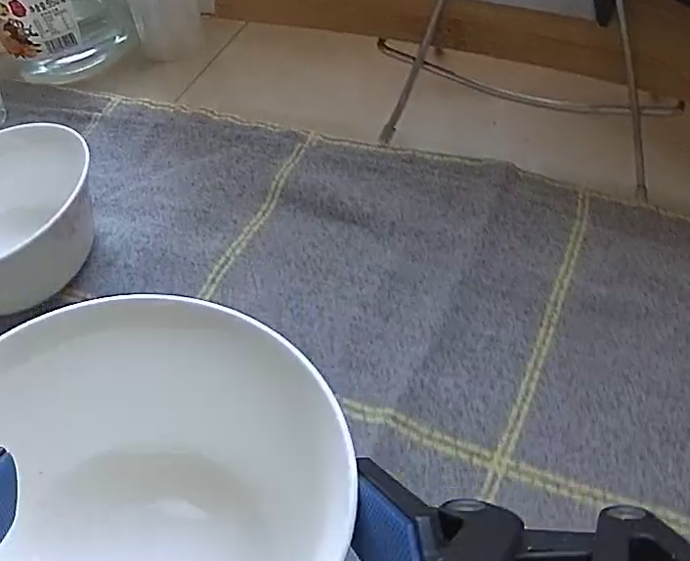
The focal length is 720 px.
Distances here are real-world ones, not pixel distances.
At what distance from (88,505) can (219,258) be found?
20.7 centimetres

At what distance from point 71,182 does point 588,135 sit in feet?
0.925

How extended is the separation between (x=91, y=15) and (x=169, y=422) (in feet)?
1.316

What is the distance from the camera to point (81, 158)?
0.337m

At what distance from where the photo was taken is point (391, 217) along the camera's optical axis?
0.358m

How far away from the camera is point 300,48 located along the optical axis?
0.481m

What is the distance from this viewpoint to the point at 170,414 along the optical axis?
16.1 centimetres

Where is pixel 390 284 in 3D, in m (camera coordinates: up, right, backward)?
(-0.002, 0.021, -0.332)

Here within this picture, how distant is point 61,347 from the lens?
16.0cm

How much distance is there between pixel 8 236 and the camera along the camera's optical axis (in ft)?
1.200

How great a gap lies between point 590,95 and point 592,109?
0.025 meters

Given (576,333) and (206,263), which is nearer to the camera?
(576,333)

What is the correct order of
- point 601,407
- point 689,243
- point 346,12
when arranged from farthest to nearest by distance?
point 346,12, point 689,243, point 601,407

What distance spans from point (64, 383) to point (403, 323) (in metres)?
0.181

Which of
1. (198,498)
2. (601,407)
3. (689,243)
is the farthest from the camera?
(689,243)

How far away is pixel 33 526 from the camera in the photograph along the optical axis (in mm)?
152

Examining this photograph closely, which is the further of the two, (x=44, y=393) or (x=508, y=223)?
(x=508, y=223)

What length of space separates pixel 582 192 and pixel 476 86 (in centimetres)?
8.0

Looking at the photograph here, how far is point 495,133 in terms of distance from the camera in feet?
1.308

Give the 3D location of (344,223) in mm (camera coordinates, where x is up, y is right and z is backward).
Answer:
(28, 0, -361)

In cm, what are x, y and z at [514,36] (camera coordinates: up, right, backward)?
(12.1, 9.0, -34.9)

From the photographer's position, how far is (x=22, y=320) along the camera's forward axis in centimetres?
33.1
